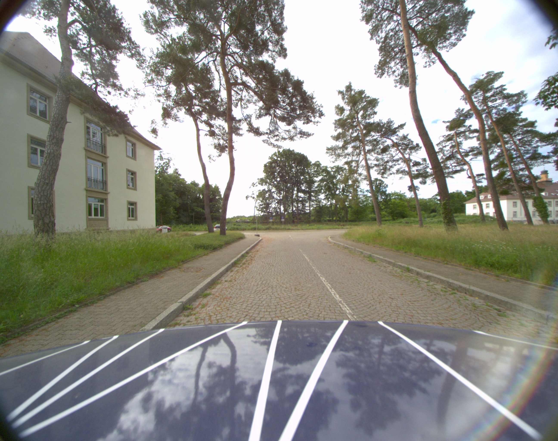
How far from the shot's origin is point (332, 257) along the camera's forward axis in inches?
377

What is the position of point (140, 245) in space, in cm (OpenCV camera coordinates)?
(-456, 73, 640)

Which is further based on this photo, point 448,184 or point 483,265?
point 448,184

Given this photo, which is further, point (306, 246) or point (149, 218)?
point (149, 218)

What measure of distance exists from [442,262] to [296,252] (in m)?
6.44

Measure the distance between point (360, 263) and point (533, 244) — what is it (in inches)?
231

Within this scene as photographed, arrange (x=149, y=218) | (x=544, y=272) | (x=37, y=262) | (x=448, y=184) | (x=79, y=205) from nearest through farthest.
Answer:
(x=37, y=262)
(x=544, y=272)
(x=448, y=184)
(x=79, y=205)
(x=149, y=218)

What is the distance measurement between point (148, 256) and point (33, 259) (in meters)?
2.53

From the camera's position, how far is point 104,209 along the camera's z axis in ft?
62.1

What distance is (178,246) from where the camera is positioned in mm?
8097

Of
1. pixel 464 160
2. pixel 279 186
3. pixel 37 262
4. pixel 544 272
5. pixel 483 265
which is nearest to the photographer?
pixel 37 262

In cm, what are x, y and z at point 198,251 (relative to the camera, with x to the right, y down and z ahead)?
(-422, 147, 1010)

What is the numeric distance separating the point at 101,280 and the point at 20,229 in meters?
14.9

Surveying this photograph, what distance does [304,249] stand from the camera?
40.7ft

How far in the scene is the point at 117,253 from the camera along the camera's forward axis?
5094 millimetres

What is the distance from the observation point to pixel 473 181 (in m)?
31.3

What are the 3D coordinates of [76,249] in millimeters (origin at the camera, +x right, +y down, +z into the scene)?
(-5197, 692, 4990)

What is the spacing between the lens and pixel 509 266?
16.9 ft

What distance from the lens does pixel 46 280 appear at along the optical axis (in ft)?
12.9

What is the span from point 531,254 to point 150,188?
104 ft

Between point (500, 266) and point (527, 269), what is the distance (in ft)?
1.66

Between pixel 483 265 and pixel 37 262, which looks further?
pixel 483 265

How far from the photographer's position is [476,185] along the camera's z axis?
30998 mm
